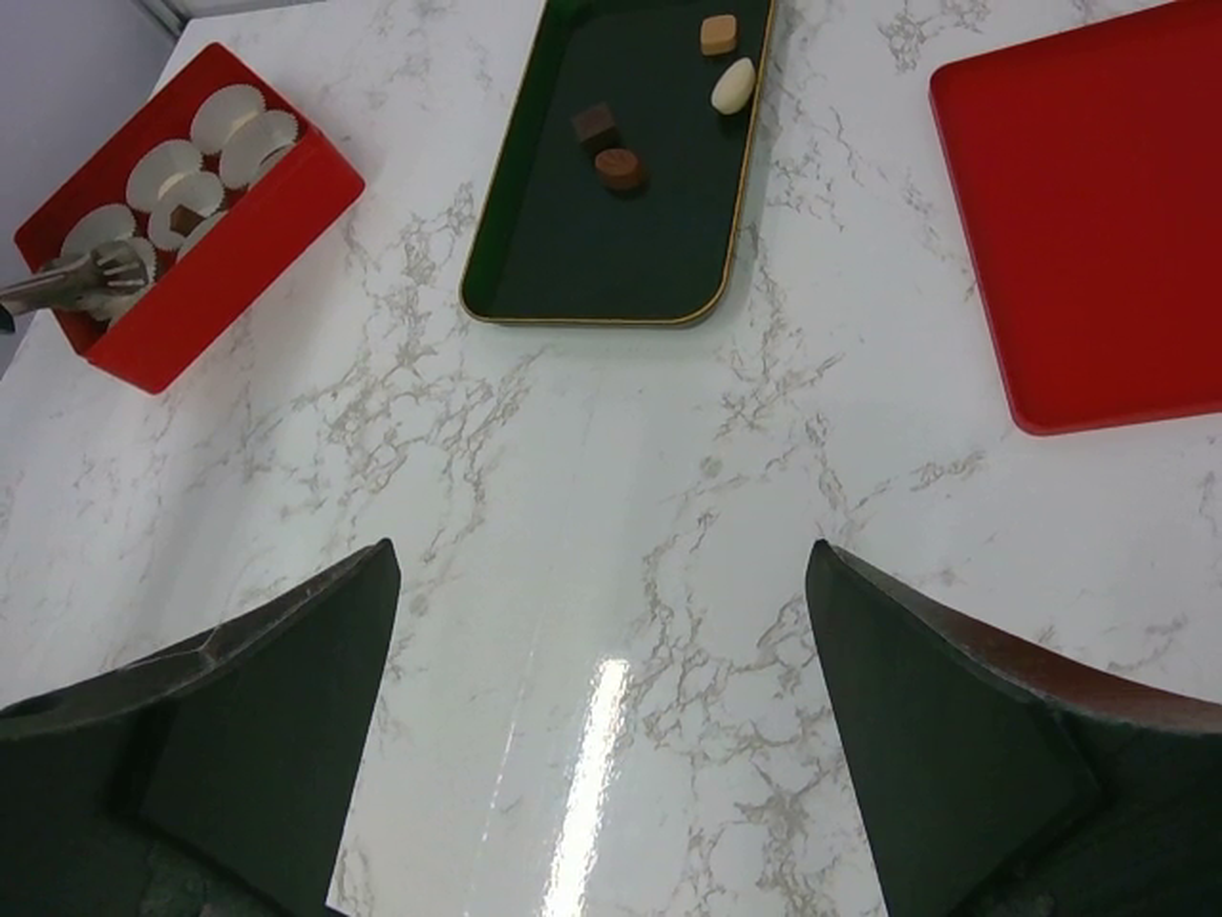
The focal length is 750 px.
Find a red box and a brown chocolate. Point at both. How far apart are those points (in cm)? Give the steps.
Red box: at (205, 287), depth ≈ 56.4 cm
Brown chocolate: at (621, 170), depth ≈ 49.9 cm
Gap across the image ≈ 32.2 cm
Depth gap = 56.4 − 49.9 = 6.5 cm
Distance = √(gap across the image² + depth gap²) = √(32.2² + 6.5²) = 32.8 cm
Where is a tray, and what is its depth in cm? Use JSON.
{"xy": [569, 253], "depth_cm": 50.9}
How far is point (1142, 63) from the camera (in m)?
0.423
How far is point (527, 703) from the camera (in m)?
0.410
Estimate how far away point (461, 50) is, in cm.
62.6
